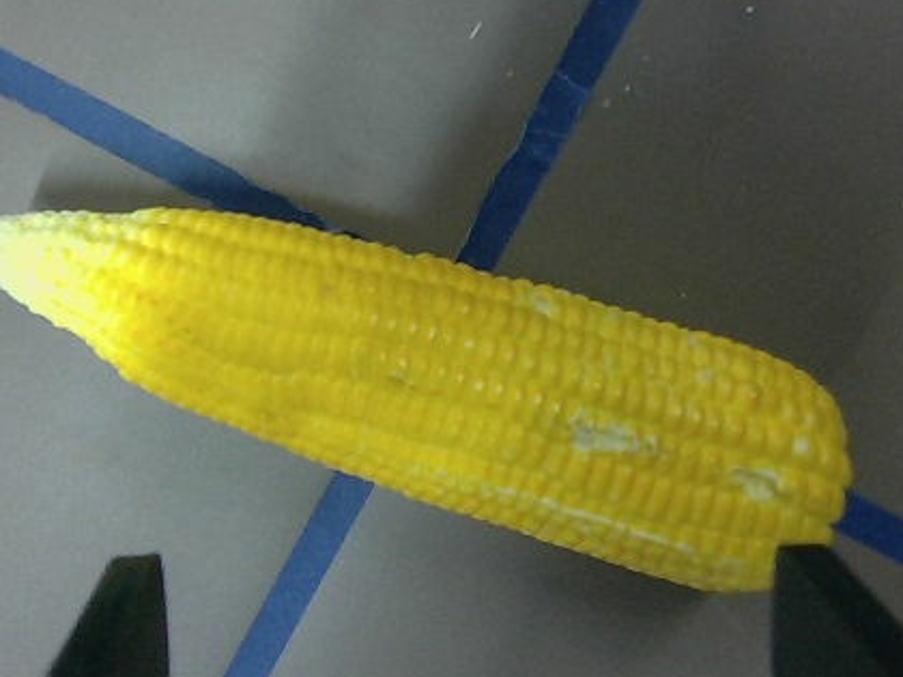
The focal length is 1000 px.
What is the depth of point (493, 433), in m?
0.191
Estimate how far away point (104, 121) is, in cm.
23.3
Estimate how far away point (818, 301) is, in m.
0.232
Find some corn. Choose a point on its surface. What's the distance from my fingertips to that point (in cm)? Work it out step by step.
Where the fingertips would meet: at (461, 572), depth: about 16.0 cm
Corn: at (422, 381), depth: about 19.1 cm
Ahead = object depth - fingertip depth = 19.1 - 16.0 = 3.1 cm
Right of the fingertips: about -0.5 cm
Down from the fingertips: about -2.6 cm
Straight-line distance = sqrt(ahead^2 + right^2 + down^2) = sqrt(3.1^2 + (-0.5)^2 + (-2.6)^2) = 4.1 cm
